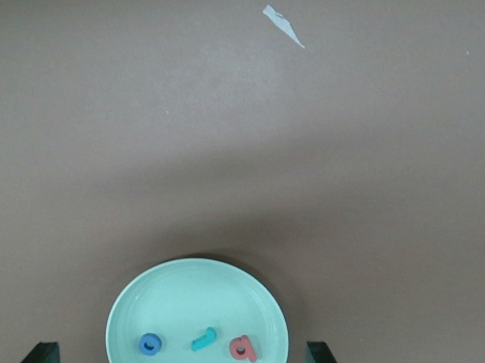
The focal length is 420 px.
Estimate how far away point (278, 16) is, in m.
0.41
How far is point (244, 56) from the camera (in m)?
0.41
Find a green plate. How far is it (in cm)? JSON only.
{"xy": [181, 297], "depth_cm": 45.8}
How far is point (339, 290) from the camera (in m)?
0.46
